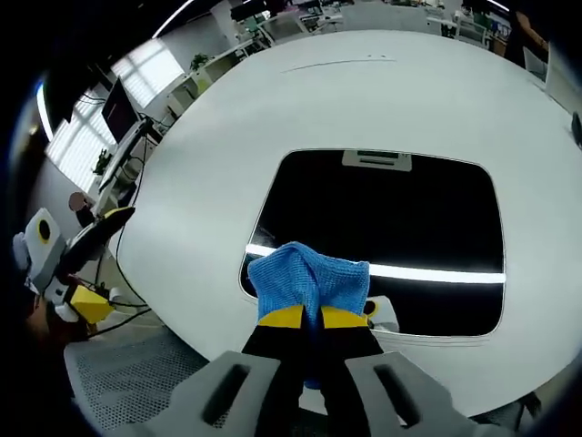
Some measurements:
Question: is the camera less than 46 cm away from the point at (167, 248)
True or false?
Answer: True.

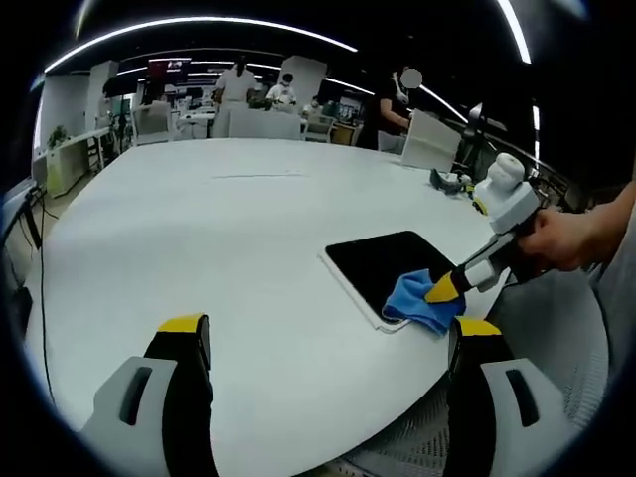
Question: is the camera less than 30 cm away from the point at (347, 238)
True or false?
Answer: False.

